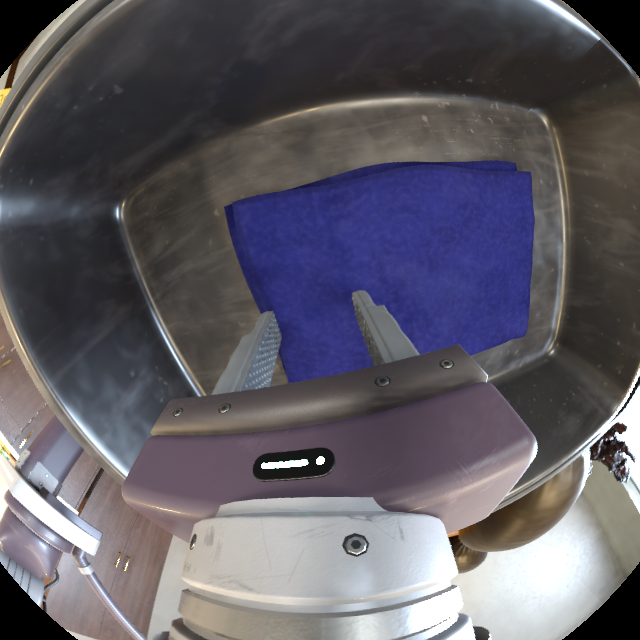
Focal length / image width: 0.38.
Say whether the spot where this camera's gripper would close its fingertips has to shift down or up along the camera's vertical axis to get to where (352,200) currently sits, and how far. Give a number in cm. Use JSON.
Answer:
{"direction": "up", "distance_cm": 9.2}

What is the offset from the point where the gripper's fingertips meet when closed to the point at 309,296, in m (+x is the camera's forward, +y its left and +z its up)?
(0.023, 0.006, 0.017)

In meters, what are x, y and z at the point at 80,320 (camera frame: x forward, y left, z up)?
(0.128, 0.196, 0.000)

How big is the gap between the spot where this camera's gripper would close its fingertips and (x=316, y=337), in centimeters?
4.4

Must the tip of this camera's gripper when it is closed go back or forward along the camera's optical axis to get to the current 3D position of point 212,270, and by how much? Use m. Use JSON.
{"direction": "forward", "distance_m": 0.021}

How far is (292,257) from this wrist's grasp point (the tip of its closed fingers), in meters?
0.053

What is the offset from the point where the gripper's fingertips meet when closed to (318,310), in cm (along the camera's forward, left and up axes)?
(2.9, -0.2, 0.5)

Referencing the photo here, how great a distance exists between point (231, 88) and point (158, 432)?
0.650 feet

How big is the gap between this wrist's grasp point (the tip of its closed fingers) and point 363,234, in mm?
77

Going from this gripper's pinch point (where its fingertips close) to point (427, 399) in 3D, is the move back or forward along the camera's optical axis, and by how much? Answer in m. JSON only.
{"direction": "back", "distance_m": 0.129}

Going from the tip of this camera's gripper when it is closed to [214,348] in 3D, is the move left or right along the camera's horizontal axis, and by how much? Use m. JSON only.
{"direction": "left", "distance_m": 0.109}

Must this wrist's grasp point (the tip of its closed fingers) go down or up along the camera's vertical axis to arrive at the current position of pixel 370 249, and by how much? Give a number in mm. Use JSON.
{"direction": "up", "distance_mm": 55}

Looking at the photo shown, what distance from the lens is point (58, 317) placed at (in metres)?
0.107

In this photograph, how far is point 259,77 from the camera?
99mm

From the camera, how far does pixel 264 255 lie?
19.2 cm

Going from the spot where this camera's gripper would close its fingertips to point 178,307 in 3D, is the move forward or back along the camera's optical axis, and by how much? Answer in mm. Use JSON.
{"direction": "forward", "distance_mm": 35}

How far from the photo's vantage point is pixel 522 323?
0.220 m

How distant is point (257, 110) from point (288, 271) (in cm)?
14.2

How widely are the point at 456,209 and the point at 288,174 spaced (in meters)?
0.149

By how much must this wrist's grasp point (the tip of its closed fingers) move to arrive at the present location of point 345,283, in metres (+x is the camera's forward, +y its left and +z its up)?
(0.018, -0.025, 0.028)
